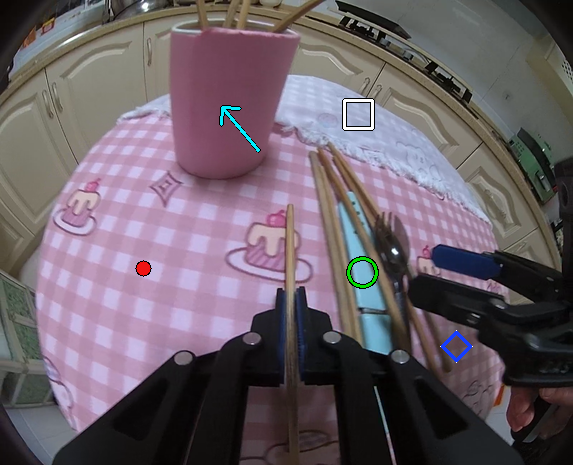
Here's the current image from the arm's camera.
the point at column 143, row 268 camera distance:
112 mm.
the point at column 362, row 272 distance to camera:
145 mm.
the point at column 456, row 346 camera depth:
142 mm.
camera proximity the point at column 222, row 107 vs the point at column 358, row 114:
The point at column 222, row 107.
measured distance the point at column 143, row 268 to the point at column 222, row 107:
105 mm.
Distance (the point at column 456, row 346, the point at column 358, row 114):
308 mm.
